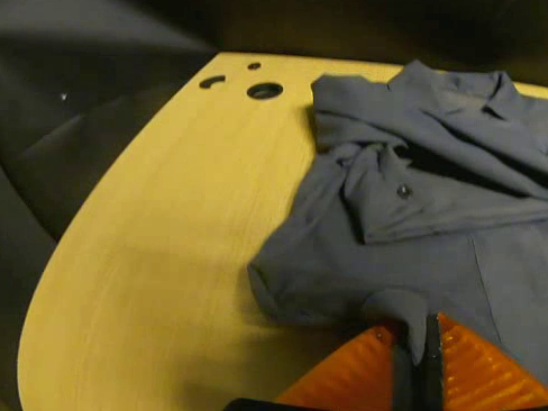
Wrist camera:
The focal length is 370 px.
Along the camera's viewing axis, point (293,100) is 0.490 meters out.
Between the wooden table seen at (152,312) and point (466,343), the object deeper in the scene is the wooden table seen at (152,312).
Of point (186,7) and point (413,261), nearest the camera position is point (413,261).
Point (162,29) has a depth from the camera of 0.541 meters.
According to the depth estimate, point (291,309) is 0.266 meters from the camera.
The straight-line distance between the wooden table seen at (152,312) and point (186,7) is 0.491 meters.
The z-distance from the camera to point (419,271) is 0.273 meters.
